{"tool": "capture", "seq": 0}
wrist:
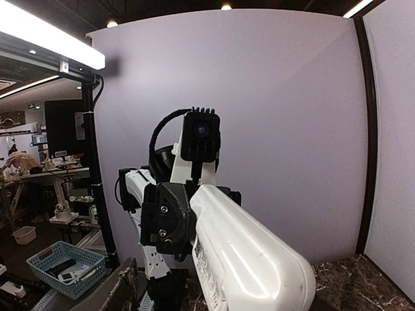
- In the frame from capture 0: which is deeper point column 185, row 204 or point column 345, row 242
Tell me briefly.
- Farther: point column 345, row 242
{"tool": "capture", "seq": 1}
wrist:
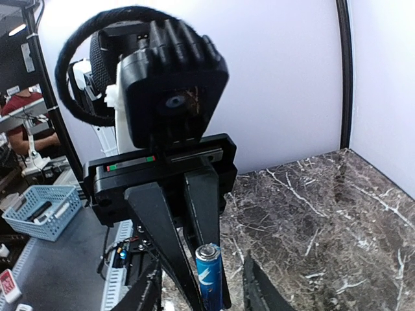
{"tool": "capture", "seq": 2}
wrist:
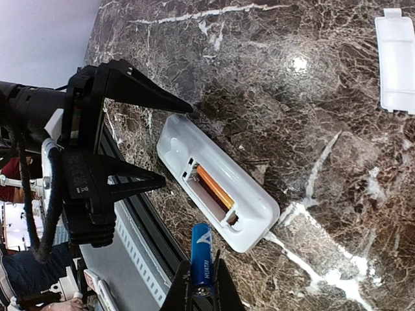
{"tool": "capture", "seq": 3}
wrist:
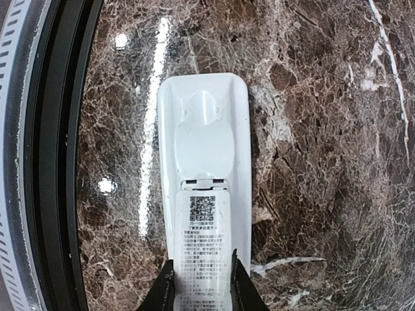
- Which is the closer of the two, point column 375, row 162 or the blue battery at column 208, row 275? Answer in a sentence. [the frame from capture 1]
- That would be the blue battery at column 208, row 275.
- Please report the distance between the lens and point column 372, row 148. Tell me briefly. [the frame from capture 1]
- About 24.4 inches from the camera.
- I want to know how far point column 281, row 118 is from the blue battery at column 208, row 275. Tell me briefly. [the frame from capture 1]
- approx 28.0 inches
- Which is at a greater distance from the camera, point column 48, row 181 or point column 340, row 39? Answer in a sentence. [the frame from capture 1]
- Point column 48, row 181 is more distant.
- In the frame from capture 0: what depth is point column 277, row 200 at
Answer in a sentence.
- It's about 28.2 inches away.
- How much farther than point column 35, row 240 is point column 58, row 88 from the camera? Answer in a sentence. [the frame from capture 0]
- I'd say 56.3 inches.
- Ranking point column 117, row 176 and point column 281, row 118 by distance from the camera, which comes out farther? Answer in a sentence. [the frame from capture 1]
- It's point column 281, row 118.
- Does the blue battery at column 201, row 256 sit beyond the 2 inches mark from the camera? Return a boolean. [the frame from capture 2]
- true
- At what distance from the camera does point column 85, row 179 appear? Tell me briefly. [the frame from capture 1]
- Maybe 4.7 inches.
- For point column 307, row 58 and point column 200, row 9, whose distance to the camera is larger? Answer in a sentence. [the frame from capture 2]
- Point column 200, row 9 is further away.
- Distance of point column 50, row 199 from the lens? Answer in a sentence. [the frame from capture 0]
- It's about 118.4 inches away.
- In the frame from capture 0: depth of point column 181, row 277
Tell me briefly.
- About 28.6 inches from the camera.
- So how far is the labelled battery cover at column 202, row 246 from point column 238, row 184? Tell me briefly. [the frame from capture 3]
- Just about 1.6 inches.
